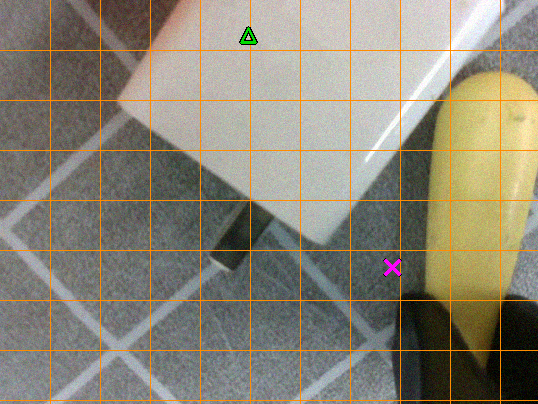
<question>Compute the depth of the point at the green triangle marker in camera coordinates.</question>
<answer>8.1 cm, roughly.</answer>
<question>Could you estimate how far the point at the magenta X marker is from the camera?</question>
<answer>Looks like 11.8 cm.</answer>
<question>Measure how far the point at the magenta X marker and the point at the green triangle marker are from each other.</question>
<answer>approx 6.3 cm</answer>
